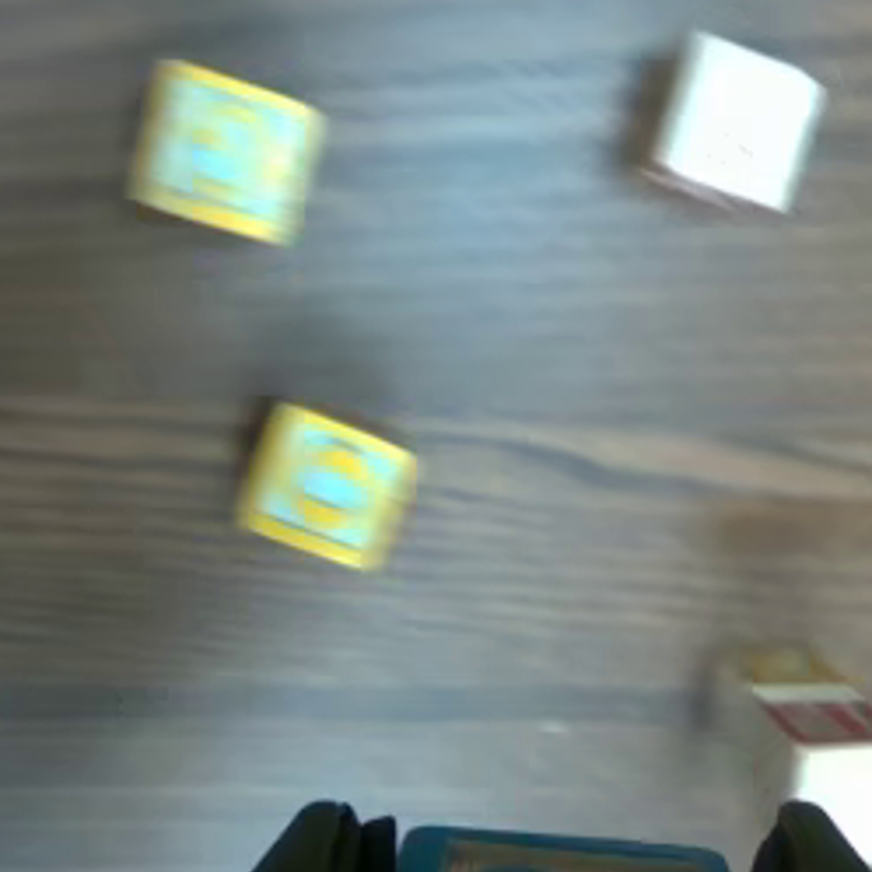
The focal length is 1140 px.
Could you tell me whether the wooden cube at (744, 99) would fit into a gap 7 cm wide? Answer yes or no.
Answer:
yes
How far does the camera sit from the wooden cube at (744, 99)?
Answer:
25.6 cm.
